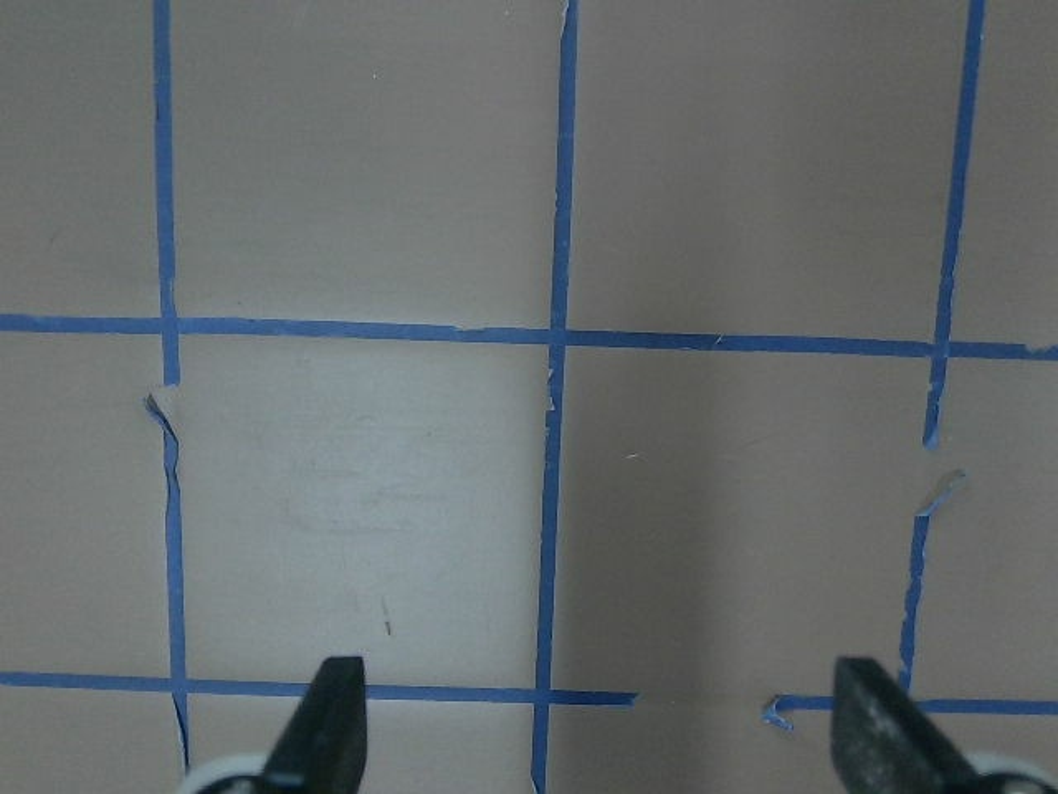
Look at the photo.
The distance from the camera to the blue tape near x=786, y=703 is 20 inches.
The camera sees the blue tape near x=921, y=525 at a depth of 20 inches.
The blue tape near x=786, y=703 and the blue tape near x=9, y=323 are 22 inches apart.
